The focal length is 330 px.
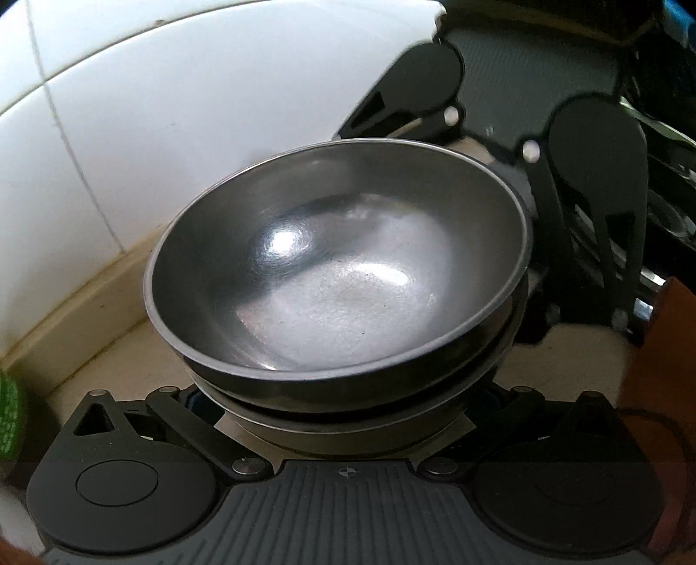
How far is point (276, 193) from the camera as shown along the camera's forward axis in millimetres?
149

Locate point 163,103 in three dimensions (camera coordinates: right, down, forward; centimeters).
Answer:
(-12.5, -13.2, 16.8)

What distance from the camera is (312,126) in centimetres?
26.3

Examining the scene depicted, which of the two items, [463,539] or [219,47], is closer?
[463,539]

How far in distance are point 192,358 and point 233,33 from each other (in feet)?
0.755

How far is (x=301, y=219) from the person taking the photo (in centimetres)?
15.5

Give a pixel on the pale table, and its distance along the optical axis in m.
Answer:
(109,361), 0.186 m

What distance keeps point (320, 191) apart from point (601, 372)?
0.186 metres

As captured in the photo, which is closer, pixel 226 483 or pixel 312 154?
pixel 226 483

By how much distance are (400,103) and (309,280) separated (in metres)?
0.106

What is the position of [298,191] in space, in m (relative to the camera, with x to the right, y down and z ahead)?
(-0.023, -0.051, 0.152)

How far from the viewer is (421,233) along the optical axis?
0.142m

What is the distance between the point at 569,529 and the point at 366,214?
145 millimetres

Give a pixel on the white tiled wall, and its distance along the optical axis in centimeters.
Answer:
(152, 109), 16.6 centimeters

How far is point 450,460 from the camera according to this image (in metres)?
0.062

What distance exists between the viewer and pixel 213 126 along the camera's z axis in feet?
0.672

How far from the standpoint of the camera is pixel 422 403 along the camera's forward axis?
7.1 centimetres

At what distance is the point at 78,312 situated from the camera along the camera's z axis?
186 millimetres
